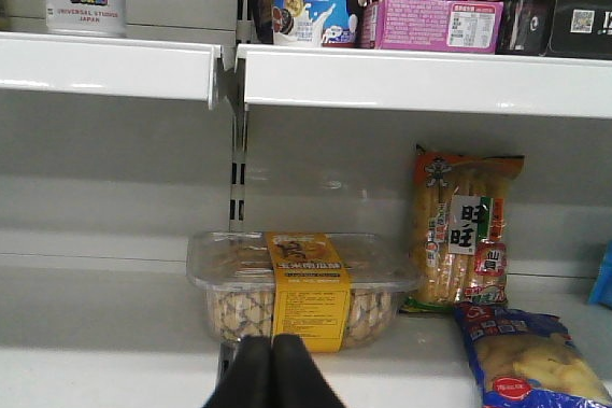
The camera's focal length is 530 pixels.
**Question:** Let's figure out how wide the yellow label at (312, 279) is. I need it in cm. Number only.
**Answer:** 7.1

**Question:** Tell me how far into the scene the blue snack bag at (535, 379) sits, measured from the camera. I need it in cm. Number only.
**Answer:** 46.3

